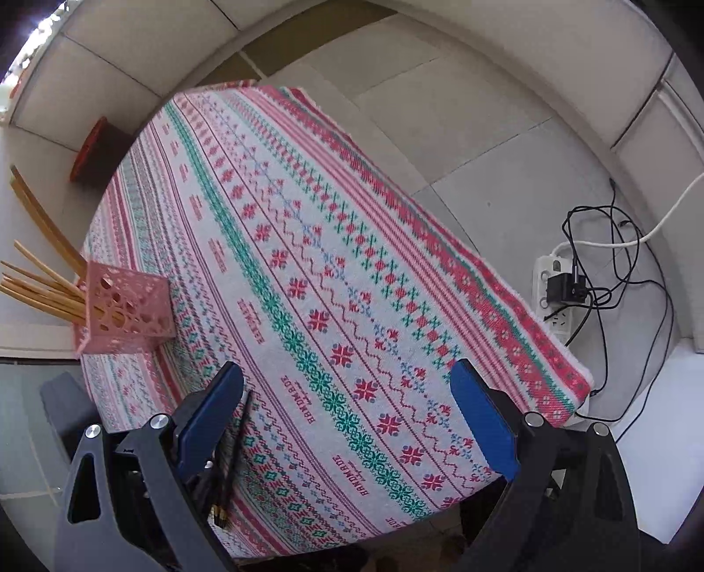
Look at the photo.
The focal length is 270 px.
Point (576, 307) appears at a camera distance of 33.4 cm.
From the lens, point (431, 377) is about 16.5 cm away.
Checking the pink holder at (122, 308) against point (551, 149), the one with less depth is the pink holder at (122, 308).
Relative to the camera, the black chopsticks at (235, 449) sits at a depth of 20.8 cm.
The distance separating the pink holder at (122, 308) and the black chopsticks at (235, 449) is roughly 16.6 cm.
